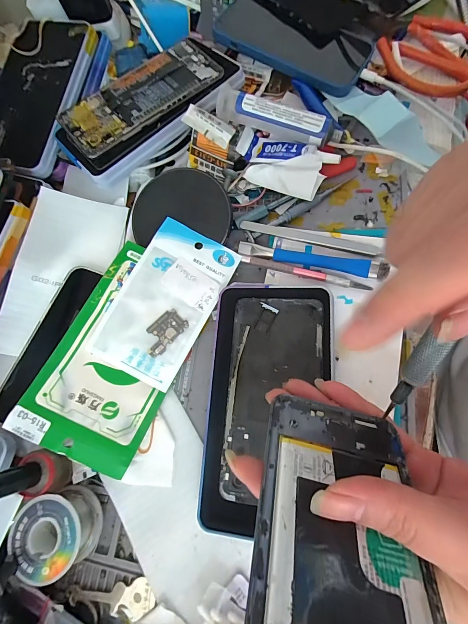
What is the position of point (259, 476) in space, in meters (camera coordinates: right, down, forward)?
(0.013, 0.083, 0.162)

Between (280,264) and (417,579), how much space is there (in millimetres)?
218

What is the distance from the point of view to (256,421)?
0.820 feet

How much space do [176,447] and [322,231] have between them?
230mm

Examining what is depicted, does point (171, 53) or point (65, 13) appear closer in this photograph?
point (171, 53)

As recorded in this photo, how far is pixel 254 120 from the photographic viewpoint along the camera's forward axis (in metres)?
0.292

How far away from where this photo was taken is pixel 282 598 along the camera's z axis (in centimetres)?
11.9

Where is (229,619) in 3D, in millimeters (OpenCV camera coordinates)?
(-3, 208, 221)

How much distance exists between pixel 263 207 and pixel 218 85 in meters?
0.130

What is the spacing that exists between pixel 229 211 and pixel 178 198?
2.07 inches

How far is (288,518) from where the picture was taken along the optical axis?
139mm

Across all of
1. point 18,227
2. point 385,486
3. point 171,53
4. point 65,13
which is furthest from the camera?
point 65,13

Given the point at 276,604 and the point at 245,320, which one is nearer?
the point at 276,604

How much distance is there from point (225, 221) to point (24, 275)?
190mm

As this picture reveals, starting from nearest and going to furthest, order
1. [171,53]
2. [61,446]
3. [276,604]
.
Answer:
[276,604] < [61,446] < [171,53]

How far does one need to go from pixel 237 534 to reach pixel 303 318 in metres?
0.164

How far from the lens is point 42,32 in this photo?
355 millimetres

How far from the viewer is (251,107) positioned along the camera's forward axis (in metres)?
0.283

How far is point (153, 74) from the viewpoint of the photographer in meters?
0.315

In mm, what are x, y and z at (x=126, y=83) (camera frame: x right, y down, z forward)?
(-109, -234, 315)

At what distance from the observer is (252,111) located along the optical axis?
0.285m

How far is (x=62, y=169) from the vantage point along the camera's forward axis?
338 mm

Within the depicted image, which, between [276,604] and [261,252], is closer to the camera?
[276,604]
